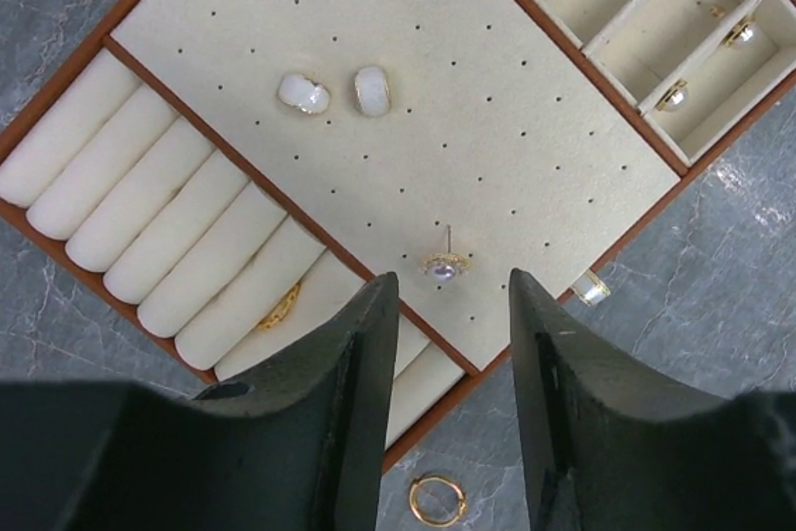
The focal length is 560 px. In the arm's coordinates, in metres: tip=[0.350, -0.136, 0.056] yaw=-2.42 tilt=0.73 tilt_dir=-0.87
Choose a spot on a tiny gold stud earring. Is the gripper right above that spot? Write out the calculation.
Tiny gold stud earring: at (443, 268)
Going straight down, the gripper lands at: (453, 274)
Offset right in the image ≈ -0.003 m
Offset up in the image ≈ 0.001 m
Image right, in the arm's axes = (cos(yaw), sin(yaw)) = (cos(-2.42), sin(-2.42)) = (-0.751, -0.661)
Image up, in the arm's axes = (-sin(yaw), cos(yaw)) = (0.661, -0.751)
Move = offset right × image right + offset up × image up = -0.003 × (-0.751, -0.661) + 0.001 × (0.661, -0.751) = (0.003, 0.001) m
New position = tip + move = (0.350, -0.136) + (0.003, 0.001) = (0.353, -0.135) m
Distance to move = √(0.003² + 0.001²) = 0.003 m
Lined up (within 0.02 m)? 0.003 < 0.02, so yes
